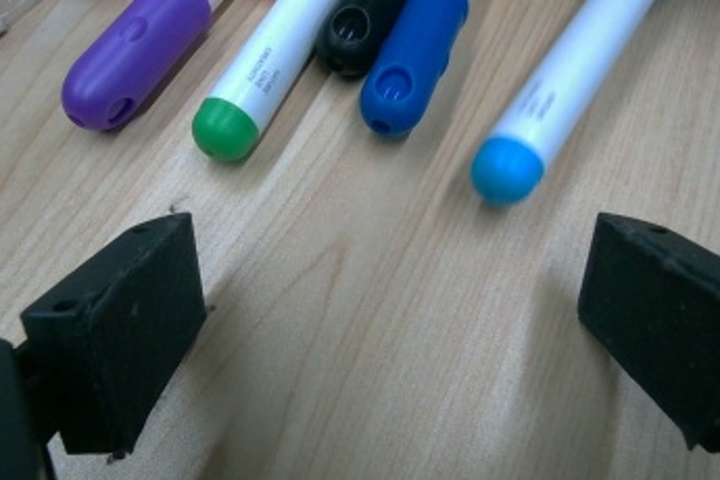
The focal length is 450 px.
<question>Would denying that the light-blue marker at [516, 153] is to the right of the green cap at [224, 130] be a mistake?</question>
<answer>yes</answer>
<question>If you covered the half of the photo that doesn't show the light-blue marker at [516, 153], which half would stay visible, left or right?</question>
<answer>right</answer>
